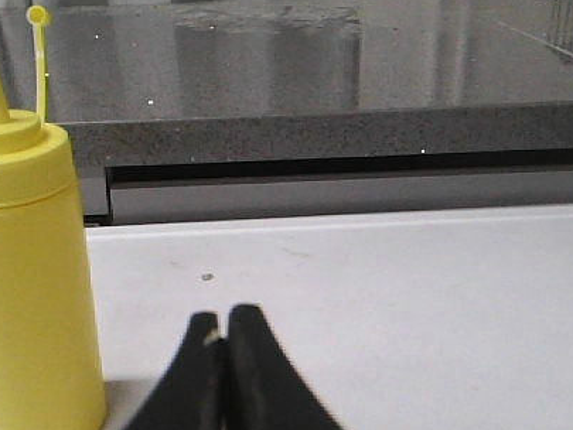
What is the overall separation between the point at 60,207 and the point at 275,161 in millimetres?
315

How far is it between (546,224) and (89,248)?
0.376 metres

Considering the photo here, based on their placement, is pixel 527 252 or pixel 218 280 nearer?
pixel 218 280

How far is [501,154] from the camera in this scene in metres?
0.619

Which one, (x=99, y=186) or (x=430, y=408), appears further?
(x=99, y=186)

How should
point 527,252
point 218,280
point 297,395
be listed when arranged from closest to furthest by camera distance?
point 297,395, point 218,280, point 527,252

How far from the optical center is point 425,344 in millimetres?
450

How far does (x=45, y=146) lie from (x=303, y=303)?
0.241 m

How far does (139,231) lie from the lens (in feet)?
1.928

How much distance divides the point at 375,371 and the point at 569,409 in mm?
103

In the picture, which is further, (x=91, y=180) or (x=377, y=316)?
(x=91, y=180)

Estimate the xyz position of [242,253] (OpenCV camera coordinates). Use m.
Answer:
(-0.035, 0.031, 0.554)

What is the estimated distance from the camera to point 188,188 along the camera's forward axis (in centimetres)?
59.7

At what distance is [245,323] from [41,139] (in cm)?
23.2

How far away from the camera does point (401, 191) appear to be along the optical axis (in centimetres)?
61.3

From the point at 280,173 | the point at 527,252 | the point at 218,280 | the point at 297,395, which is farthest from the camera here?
the point at 280,173

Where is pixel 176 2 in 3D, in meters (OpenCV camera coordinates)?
(-0.181, -0.350, 1.119)

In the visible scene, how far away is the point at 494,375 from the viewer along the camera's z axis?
425 millimetres

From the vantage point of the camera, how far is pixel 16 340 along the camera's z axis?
318 millimetres

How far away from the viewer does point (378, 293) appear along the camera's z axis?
503mm

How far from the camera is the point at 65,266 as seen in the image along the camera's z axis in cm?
31.9

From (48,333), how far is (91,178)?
0.925 ft

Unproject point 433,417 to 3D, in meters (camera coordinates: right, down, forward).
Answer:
(0.078, 0.108, 0.392)
